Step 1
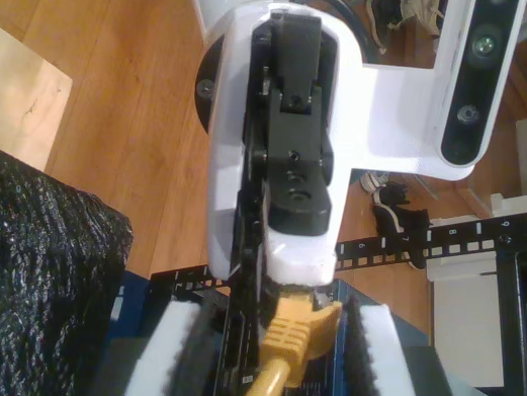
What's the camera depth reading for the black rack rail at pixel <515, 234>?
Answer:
Maybe 0.51 m.
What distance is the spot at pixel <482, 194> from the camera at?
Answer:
I'd say 3.66 m.
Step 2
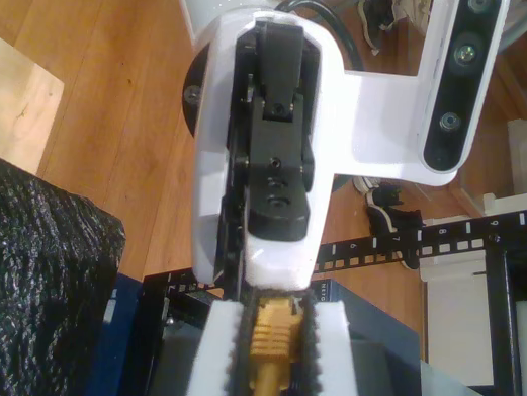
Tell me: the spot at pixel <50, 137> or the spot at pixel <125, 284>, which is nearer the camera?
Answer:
That's the spot at pixel <125, 284>.
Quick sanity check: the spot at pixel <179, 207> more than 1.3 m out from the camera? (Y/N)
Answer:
Y
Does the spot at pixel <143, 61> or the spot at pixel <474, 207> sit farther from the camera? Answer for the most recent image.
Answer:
The spot at pixel <474, 207> is deeper.
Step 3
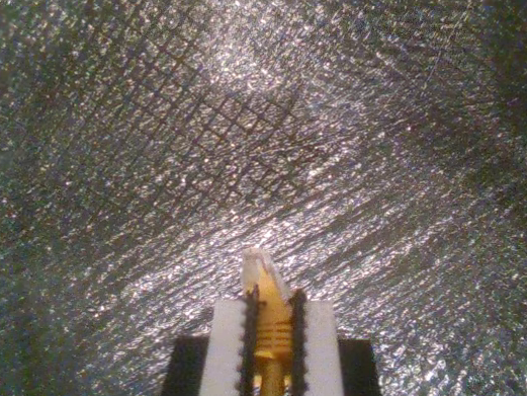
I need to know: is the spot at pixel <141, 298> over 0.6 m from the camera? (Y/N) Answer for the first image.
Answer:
Y
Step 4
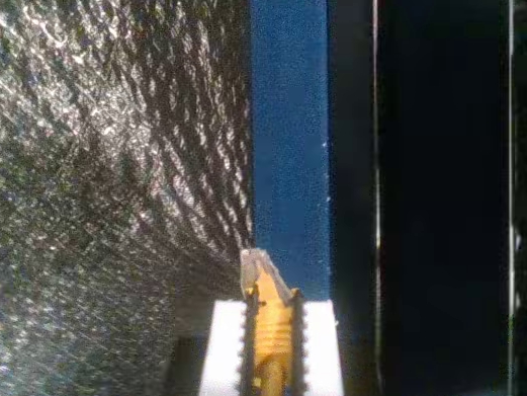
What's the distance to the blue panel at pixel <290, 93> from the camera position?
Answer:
Close to 0.34 m.
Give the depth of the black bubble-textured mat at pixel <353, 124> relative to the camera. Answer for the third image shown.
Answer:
The black bubble-textured mat at pixel <353, 124> sits about 0.29 m away.
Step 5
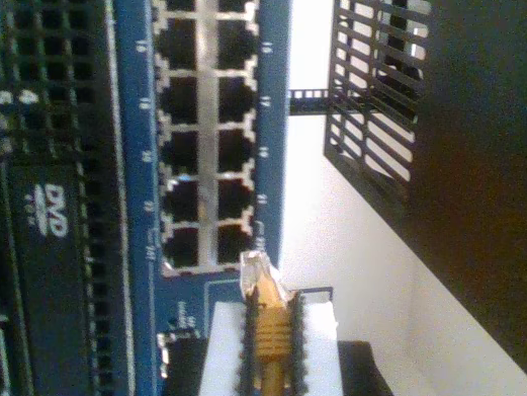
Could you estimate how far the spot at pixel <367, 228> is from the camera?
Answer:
I'd estimate 3.93 m.
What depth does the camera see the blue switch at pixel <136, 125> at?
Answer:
It's 0.15 m away.
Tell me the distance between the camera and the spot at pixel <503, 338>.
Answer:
The camera is 0.33 m from the spot at pixel <503, 338>.
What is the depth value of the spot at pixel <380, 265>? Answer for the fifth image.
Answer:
Estimated at 4.14 m.
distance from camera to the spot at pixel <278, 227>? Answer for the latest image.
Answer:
Close to 0.18 m.
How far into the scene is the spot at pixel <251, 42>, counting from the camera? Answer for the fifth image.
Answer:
That's 0.15 m.
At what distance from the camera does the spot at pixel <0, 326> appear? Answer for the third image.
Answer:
The depth is 0.30 m.
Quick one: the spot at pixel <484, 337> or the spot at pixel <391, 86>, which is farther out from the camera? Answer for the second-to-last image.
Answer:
Looks like the spot at pixel <391, 86>.
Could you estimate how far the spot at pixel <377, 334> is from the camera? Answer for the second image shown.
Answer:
About 0.65 m from the camera.
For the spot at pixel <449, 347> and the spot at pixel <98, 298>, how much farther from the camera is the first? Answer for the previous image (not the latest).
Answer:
It's 0.04 m deeper.
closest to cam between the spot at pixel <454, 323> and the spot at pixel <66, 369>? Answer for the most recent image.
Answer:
The spot at pixel <66, 369> is in front.
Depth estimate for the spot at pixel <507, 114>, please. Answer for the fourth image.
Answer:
I'd estimate 0.27 m.
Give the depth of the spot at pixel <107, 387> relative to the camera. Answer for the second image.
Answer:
It's 0.68 m away.
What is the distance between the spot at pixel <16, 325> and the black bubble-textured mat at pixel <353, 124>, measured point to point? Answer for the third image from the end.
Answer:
Close to 0.18 m.
